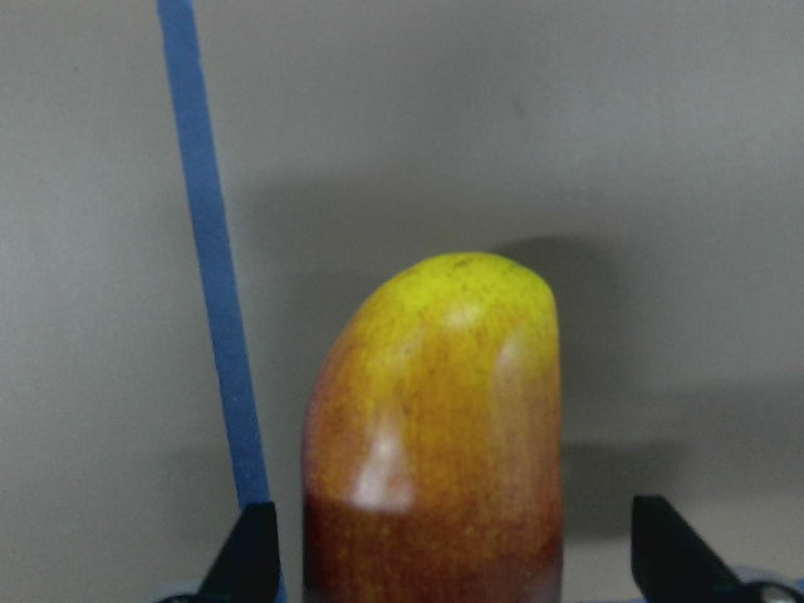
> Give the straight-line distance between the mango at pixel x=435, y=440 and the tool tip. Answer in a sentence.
Right now, the mango at pixel x=435, y=440 is 0.053 meters from the gripper tips.
